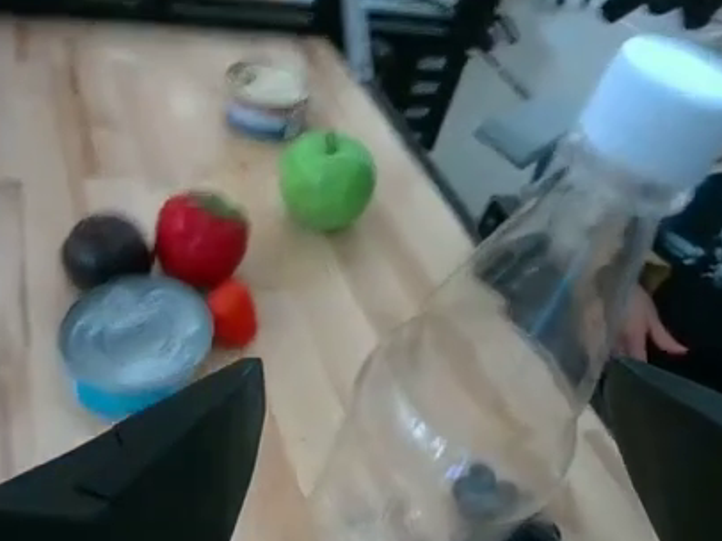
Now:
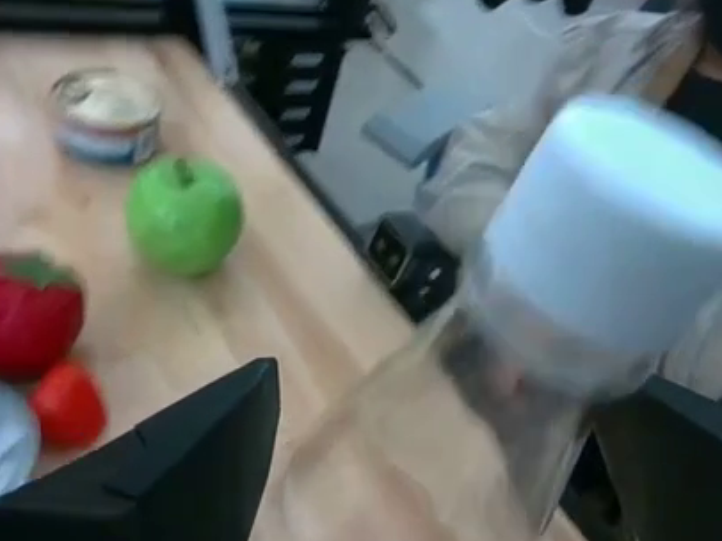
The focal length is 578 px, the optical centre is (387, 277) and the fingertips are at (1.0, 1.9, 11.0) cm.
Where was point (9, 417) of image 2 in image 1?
[193, 311]
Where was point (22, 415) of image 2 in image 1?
[201, 311]
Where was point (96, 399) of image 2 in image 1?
[252, 313]
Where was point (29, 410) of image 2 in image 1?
[207, 308]
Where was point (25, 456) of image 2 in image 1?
[202, 342]
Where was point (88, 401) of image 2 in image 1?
[246, 312]
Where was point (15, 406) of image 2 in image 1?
[197, 304]
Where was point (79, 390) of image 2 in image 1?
[240, 303]
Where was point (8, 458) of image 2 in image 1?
[190, 340]
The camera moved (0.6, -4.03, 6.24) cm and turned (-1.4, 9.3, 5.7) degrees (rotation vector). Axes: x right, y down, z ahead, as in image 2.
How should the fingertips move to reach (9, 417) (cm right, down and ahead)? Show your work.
Match in image 1: (193, 311)
Lens distortion: small
With the camera's turn undone = (193, 311) rotated by (1.4, -9.3, -5.7) degrees = (86, 324)
Shift in y = 324 - 417 = -93 px
Pixels from centre = 324 - 277 = 47 px
Depth = (focal length · move down - pixels from centre · move ahead) / shift = (578 · (-4.03) - 47 · 6.24) / (-93) = (-2329.34 - 293.28) / (-93) = -2622.62 / (-93) = 28.2 cm
Right of the camera ≈ -18.6 cm
Down from the camera ≈ 6.9 cm
Offset = (right, down, depth) - fingertips = (-18.6, 6.9, 28.2) - (1.0, 1.9, 11.0) = (-19.6, 5.0, 17.2) cm
Is that point where the fingertips would close? no
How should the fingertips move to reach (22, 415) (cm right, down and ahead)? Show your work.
Match in image 1: (201, 311)
Lens distortion: small
With the camera's turn undone = (201, 311) rotated by (1.4, -9.3, -5.7) degrees = (95, 323)
Shift in y = 323 - 415 = -92 px
Pixels from centre = 323 - 277 = 46 px
Depth = (focal length · move down - pixels from centre · move ahead) / shift = (578 · (-4.03) - 46 · 6.24) / (-92) = (-2329.34 - 287.04) / (-92) = -2616.38 / (-92) = 28.4 cm
Right of the camera ≈ -18.1 cm
Down from the camera ≈ 6.9 cm
Offset = (right, down, depth) - fingertips = (-18.1, 6.9, 28.4) - (1.0, 1.9, 11.0) = (-19.1, 5.0, 17.4) cm
Is that point where the fingertips would close? no
